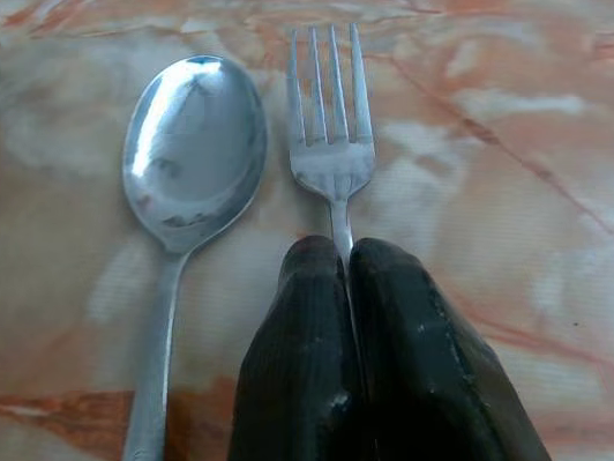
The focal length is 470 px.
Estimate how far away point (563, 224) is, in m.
0.117
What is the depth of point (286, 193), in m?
0.130
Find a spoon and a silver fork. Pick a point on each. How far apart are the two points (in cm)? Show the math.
Spoon: at (195, 142), depth: about 13.1 cm
Silver fork: at (334, 169), depth: about 13.1 cm
Difference in the image plane: about 4.0 cm
Depth difference = 13.1 - 13.1 = 0.0 cm
Straight-line distance = sqrt(difference in the image plane^2 + depth difference^2) = sqrt(4.0^2 + 0.0^2) = 4.0 cm
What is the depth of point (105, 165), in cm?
14.2
